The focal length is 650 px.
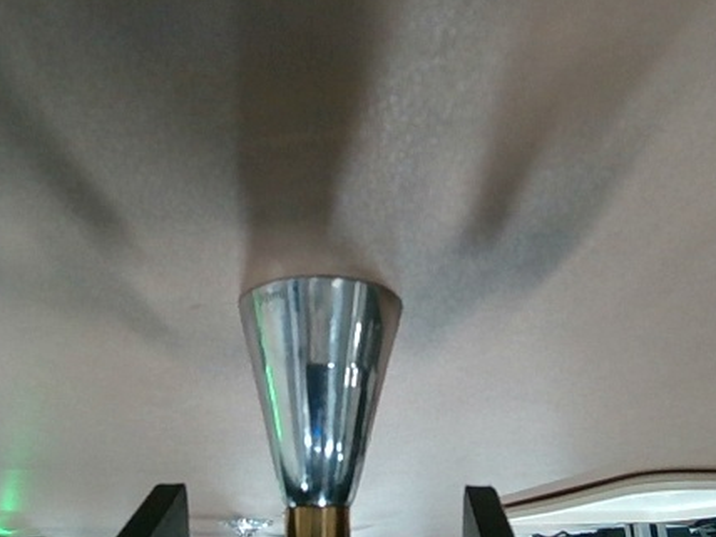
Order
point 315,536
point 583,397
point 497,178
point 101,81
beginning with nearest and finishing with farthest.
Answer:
point 101,81
point 497,178
point 315,536
point 583,397

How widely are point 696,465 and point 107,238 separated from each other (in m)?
0.418

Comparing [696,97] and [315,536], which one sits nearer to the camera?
[696,97]

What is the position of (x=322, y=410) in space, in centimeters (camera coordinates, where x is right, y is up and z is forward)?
(-0.8, -3.1, 14.1)

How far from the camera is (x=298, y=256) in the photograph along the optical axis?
0.137 metres

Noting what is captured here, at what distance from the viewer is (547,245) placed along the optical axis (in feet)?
0.442

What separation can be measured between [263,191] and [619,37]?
61 millimetres

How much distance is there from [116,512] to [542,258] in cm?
67.2

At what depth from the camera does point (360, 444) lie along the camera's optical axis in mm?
146

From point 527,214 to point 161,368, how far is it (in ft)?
0.442

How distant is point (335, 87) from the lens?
0.300ft

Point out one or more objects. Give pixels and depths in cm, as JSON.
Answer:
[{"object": "shiny metal cone", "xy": [318, 378], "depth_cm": 14.2}]

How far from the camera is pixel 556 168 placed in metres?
0.109

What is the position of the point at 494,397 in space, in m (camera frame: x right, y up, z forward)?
(0.053, -0.050, 0.247)

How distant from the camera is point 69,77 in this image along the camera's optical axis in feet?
0.292

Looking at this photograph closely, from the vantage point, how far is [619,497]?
0.460 metres

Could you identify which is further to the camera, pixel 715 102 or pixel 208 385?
pixel 208 385

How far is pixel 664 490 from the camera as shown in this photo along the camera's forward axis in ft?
1.423
